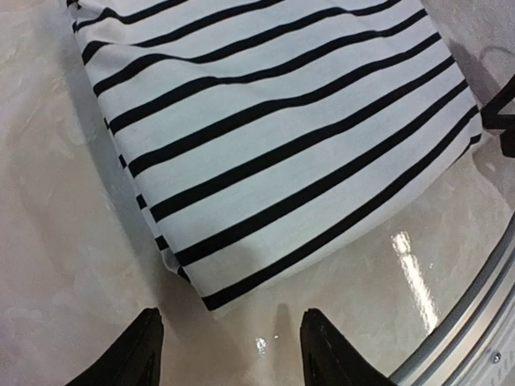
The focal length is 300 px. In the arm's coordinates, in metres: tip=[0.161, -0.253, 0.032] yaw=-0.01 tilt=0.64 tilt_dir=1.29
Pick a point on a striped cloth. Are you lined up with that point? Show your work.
Striped cloth: at (284, 103)
Going straight down, the gripper lands at: (228, 319)
Gap right in the picture ≈ 0.024 m
Gap up in the picture ≈ 0.084 m
Picture right, in the arm's axes = (cos(yaw), sin(yaw)) = (cos(-0.01), sin(-0.01)) = (1.000, -0.010)
Picture up, in the arm's axes = (-sin(yaw), cos(yaw)) = (0.010, 1.000)
Move = gap right * picture right + gap up * picture up = 0.024 * (1.000, -0.010) + 0.084 * (0.010, 1.000) = (0.025, 0.084) m
Target = tip + move = (0.161, -0.253) + (0.025, 0.084) = (0.186, -0.169) m
Length of the move = sqrt(0.025^2 + 0.084^2) = 0.088 m
Lined up (within 0.02 m)? 0.088 >= 0.02, so no
